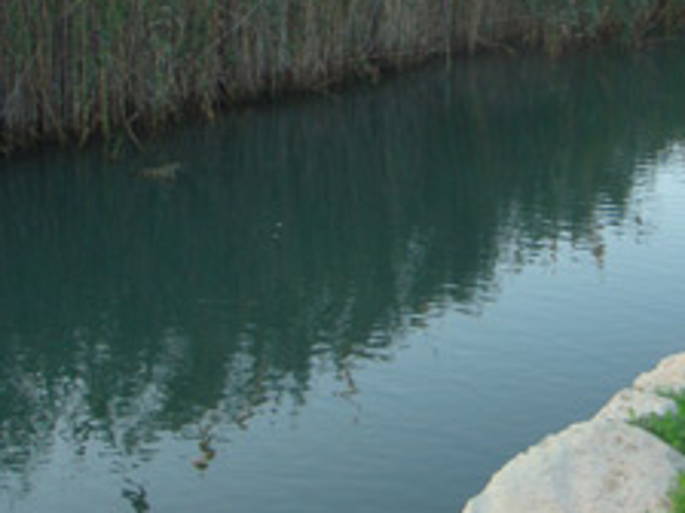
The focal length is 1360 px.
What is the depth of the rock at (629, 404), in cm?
485.2
